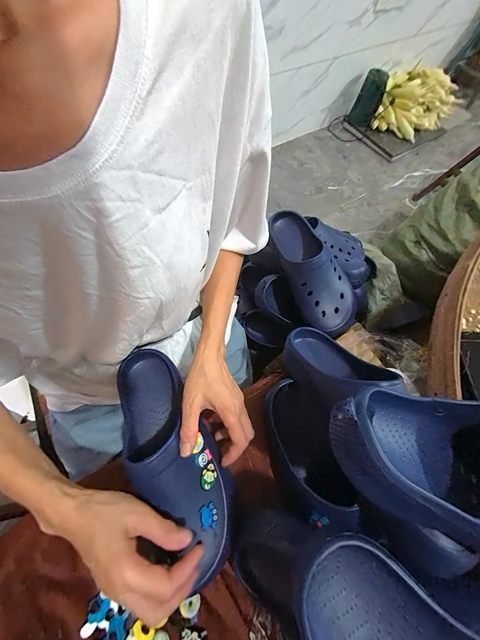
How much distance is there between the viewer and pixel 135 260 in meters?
0.218

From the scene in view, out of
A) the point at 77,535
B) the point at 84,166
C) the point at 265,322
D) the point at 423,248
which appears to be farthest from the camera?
the point at 423,248

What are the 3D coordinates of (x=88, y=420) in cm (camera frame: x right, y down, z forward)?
(-26.9, 17.7, 46.2)

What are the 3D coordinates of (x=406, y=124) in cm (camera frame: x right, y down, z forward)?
(132.2, -155.6, 207.0)

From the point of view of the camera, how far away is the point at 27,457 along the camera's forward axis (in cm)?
26.8

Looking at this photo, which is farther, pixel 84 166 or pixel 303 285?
pixel 303 285

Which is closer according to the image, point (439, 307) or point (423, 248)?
point (439, 307)

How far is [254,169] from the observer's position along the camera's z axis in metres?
0.282

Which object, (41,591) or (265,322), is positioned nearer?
(41,591)

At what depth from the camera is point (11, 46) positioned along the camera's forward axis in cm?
11.7

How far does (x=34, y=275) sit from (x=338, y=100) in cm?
267.8

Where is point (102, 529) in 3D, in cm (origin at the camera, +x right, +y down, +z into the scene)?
(-12.6, 19.2, 23.8)

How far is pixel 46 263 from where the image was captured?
0.191 m

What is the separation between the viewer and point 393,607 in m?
0.194

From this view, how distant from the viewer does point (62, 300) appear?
0.231 metres

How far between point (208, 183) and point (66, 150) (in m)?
0.117

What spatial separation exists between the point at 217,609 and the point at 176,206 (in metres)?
0.462

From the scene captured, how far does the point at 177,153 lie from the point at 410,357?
0.479 metres

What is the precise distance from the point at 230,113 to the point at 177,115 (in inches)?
2.09

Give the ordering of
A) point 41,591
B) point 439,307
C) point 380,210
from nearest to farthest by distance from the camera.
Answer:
1. point 41,591
2. point 439,307
3. point 380,210

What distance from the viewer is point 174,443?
30.3cm

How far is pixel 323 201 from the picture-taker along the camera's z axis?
5.586 feet

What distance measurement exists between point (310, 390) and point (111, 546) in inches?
10.49
